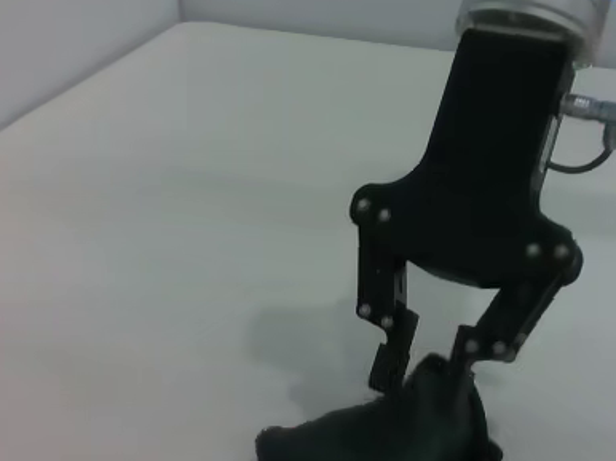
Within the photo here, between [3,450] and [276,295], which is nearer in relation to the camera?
[3,450]

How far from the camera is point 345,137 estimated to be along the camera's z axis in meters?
0.71

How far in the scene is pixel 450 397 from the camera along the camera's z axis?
0.40 meters

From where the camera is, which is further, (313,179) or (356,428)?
(313,179)

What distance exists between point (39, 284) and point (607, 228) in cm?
33.3

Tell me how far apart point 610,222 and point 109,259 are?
302 millimetres

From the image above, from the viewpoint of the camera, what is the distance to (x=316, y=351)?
475 mm

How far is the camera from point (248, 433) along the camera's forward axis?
42.2 cm

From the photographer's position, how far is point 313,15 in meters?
0.90

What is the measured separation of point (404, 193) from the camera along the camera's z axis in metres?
0.37

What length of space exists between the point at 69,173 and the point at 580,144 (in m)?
0.36

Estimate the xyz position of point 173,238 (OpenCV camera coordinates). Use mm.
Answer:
(-79, 5, 572)

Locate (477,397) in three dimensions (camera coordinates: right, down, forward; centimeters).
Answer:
(7.2, 7.1, 40.7)

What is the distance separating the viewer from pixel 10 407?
1.433ft

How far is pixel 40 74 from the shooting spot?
0.74 metres

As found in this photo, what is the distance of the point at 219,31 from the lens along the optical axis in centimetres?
91.6

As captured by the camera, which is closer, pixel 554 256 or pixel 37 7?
pixel 554 256

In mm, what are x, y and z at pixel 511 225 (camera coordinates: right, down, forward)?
(74, -2, 353)

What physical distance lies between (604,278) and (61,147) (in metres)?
0.37

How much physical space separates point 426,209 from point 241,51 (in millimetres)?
535

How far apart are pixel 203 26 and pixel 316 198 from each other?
14.52 inches

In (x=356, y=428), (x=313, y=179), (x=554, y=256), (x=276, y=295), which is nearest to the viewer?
(x=554, y=256)

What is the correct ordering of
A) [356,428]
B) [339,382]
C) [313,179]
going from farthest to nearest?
[313,179] > [339,382] > [356,428]
